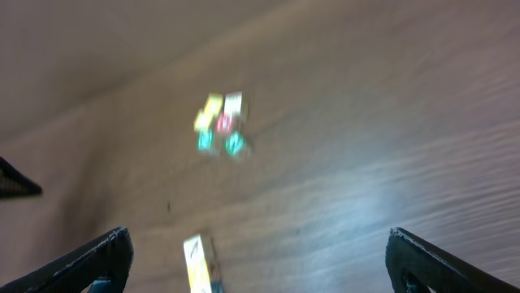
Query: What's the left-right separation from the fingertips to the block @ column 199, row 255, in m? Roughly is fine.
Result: 0.08 m to the left to line up with the block @ column 199, row 255.
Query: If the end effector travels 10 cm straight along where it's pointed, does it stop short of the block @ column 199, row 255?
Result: Yes.
